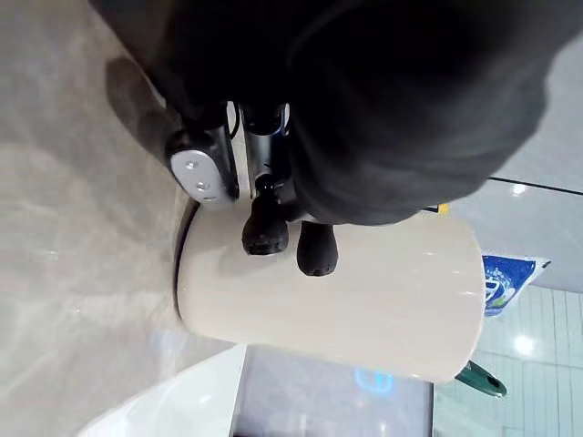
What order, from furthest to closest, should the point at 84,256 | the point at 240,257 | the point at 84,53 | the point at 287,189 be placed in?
the point at 240,257 > the point at 287,189 > the point at 84,256 > the point at 84,53

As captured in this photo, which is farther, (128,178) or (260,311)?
(260,311)

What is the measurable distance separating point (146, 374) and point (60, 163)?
0.115 m

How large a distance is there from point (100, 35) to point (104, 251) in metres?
0.060

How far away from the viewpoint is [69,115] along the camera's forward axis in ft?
0.201

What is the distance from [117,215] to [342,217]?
72mm

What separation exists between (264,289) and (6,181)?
98 millimetres

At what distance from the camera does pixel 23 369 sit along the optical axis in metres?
0.071

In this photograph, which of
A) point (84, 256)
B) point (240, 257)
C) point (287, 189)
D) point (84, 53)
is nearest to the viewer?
point (84, 53)

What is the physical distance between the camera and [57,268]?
74 millimetres

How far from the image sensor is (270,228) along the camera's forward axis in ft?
0.341

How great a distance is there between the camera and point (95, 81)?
2.53 inches

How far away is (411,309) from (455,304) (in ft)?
0.065

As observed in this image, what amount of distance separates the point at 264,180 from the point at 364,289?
0.224 feet

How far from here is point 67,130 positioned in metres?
0.062

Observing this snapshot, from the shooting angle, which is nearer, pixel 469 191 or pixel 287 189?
pixel 469 191

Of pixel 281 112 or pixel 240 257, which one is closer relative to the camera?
pixel 281 112

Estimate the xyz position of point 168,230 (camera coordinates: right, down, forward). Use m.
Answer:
(-0.058, 0.001, 0.122)

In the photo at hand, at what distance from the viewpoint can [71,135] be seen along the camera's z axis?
0.063 meters

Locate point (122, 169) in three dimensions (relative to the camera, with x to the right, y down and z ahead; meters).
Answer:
(-0.055, -0.018, 0.085)

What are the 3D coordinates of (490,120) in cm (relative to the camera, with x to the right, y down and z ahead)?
(3.2, -1.8, 4.7)

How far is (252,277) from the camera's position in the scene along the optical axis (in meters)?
0.134

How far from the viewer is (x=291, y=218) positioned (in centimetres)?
10.7
